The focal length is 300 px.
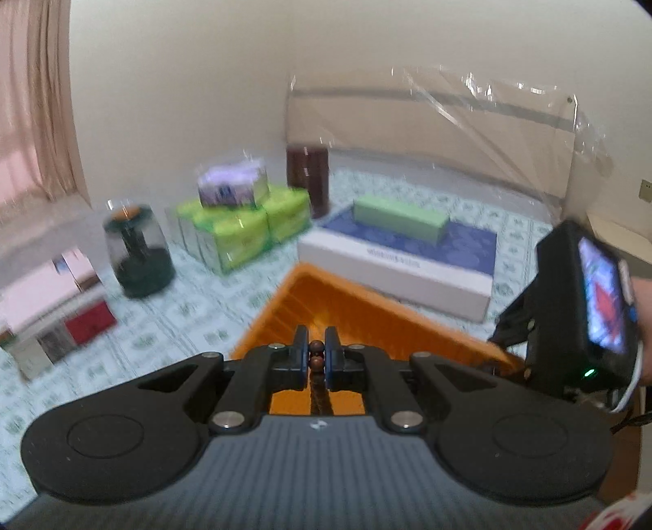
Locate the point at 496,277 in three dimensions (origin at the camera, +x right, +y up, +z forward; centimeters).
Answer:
(35.7, -3.8, 53.6)

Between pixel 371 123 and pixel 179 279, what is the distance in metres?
1.234

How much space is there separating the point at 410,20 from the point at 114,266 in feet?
5.050

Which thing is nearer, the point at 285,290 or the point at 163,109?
the point at 285,290

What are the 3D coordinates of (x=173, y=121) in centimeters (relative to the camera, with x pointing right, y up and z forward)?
(-66.5, 62.8, 117.9)

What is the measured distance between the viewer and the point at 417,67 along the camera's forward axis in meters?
1.155

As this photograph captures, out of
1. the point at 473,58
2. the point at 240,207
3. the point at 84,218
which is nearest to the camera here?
the point at 240,207

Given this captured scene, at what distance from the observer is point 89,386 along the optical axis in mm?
320

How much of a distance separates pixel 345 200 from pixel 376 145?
698mm

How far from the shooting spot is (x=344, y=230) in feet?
1.918

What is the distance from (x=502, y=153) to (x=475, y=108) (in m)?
0.224

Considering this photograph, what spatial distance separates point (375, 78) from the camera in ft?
4.274

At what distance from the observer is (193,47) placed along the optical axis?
1086mm

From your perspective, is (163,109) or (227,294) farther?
(163,109)

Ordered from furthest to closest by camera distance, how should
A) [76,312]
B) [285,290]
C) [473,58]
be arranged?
[473,58], [76,312], [285,290]

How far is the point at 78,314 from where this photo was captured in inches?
14.90

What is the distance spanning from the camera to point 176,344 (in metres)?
0.403

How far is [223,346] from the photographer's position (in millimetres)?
405

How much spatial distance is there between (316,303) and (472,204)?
2.491 feet

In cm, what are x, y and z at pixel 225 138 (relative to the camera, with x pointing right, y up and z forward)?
(-47.9, 62.0, 143.8)

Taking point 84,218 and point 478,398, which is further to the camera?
point 84,218

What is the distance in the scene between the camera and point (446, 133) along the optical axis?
1184 millimetres

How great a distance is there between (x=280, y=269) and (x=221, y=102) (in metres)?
1.192
